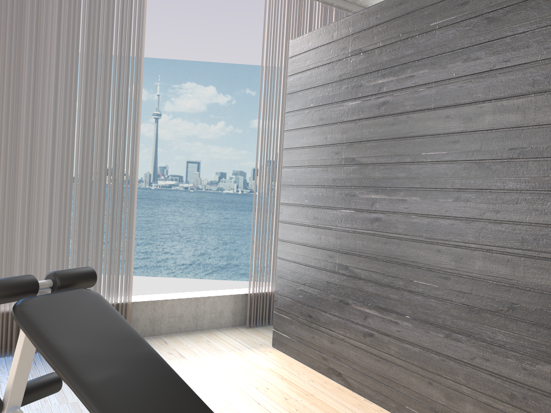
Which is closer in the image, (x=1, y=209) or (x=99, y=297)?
(x=99, y=297)

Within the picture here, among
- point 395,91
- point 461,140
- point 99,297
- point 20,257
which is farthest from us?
point 20,257

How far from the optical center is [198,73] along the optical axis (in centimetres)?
3210

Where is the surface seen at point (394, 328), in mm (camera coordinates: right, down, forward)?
(603, 616, 2413)

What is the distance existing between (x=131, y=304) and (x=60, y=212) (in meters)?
0.79

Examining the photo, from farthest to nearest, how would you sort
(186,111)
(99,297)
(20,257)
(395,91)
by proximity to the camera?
(186,111) > (20,257) > (395,91) > (99,297)

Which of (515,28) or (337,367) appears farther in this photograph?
(337,367)

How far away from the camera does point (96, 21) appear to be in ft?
10.0

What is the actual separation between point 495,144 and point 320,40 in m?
1.44

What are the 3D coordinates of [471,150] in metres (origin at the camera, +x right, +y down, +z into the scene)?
(0.85, -0.24, 2.08)

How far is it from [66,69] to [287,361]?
7.62 feet

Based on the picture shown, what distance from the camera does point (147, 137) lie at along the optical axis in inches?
1261

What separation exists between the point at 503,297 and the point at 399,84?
3.80ft

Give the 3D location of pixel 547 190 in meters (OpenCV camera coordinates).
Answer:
(1.03, -0.06, 1.80)

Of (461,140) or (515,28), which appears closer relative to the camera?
(515,28)

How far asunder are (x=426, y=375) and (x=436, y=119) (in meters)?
1.21

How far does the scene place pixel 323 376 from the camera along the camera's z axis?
286cm

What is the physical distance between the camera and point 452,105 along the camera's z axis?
7.13ft

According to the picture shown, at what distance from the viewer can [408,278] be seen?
2.35 meters

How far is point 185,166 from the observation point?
32204 mm

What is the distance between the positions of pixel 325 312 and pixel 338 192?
0.73 m

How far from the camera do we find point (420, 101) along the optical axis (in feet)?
7.63

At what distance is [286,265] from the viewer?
3.24 meters
